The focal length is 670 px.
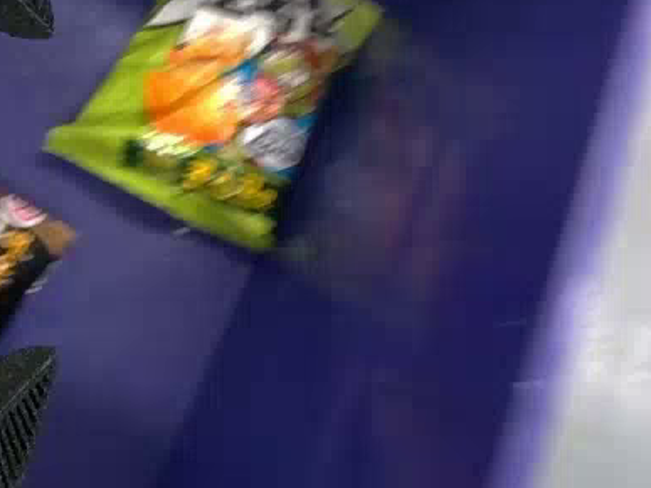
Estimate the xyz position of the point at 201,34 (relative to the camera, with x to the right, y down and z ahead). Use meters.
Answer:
(-0.090, -0.151, 0.466)

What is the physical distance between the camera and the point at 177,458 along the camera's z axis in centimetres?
45.1

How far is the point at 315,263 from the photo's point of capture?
1.327ft

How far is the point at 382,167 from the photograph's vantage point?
1.256ft

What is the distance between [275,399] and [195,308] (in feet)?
0.465

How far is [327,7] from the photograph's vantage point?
502 millimetres

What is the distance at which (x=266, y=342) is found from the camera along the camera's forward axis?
1.363 feet

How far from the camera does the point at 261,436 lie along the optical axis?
1.188 ft

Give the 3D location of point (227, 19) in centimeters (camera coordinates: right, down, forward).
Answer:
(-7.1, -16.5, 47.2)

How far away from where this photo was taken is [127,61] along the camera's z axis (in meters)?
0.463

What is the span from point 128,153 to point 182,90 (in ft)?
0.192

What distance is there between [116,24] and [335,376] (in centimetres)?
32.0

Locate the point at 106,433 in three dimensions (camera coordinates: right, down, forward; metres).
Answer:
(-0.148, 0.128, 0.455)

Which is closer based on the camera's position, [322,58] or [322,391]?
[322,391]

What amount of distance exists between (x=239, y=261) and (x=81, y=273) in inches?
4.46

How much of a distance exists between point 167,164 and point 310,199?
10.0 cm

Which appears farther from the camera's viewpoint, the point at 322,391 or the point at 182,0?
the point at 182,0

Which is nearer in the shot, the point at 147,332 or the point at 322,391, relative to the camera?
the point at 322,391

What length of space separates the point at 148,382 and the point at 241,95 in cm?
21.2

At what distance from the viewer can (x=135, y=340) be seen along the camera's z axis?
1.537 feet

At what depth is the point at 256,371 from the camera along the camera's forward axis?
1.339ft
